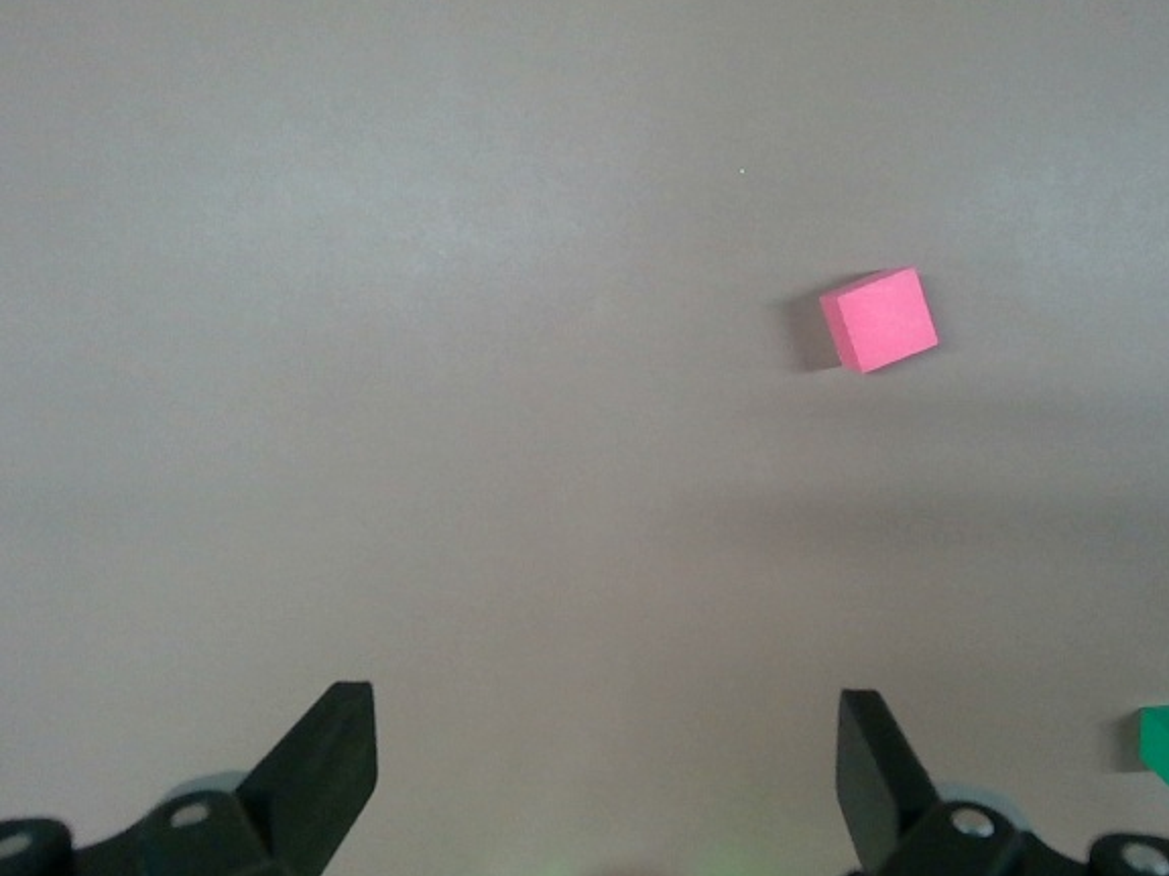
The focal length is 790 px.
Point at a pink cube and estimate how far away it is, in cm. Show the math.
Location: (879, 316)
Opposite edges: (832, 335), (926, 304)
Apparent size = √((926 − 832)² + (335 − 304)²) = 99 px
Actual size ≈ 7.0 cm
Distance = focal length × actual size / apparent size = 790 × 7.0 / 99 = 55.9 cm
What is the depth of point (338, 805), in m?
0.14
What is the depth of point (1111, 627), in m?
0.67
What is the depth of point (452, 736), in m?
0.69
